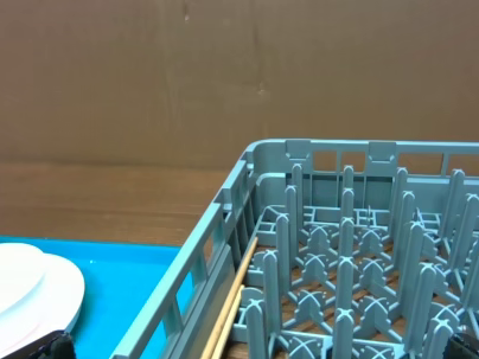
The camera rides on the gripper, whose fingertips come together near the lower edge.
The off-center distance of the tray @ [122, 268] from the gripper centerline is 5.9 inches left.
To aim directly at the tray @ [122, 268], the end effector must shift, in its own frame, down.
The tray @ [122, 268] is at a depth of 16.5 inches.
